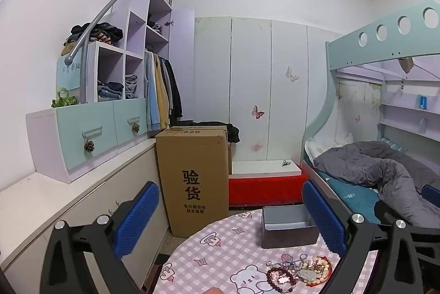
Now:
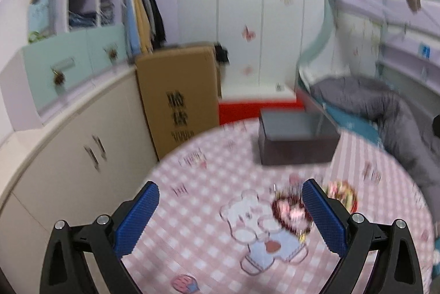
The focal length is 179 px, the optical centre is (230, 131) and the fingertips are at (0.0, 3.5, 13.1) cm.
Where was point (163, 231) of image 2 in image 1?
[190, 287]
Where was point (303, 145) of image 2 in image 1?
[295, 232]
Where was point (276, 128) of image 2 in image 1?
[274, 220]
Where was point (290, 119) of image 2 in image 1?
[285, 211]
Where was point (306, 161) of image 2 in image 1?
[296, 243]
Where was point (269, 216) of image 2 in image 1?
[264, 281]
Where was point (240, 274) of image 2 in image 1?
out of view
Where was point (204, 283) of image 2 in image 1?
out of view
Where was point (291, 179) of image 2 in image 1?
[282, 257]
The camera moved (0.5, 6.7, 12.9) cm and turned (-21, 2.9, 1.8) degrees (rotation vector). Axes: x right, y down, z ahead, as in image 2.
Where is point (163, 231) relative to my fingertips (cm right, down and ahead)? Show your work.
Match in image 1: (190, 287)
Lens distortion: too large to triangulate
Estimated depth ≈ 21.0 cm
Right of the camera ≈ -9.5 cm
Down from the camera ≈ 13.9 cm
From the fingertips = (right, down, depth) − fingertips = (-9.5, 13.9, 21.0) − (0.0, 3.5, 13.1) = (-9.5, 10.4, 7.9) cm
Between the fingers? no
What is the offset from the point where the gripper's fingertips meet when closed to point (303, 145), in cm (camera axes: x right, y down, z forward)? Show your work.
Match in image 1: (295, 232)
Lens distortion: too large to triangulate
Estimated depth ≈ 28.5 cm
Right of the camera ≈ 12.2 cm
Down from the camera ≈ 2.4 cm
From the fingertips = (right, down, depth) − fingertips = (12.2, 2.4, 28.5) − (0.0, 3.5, 13.1) = (12.2, -1.1, 15.4) cm
Between the fingers? no
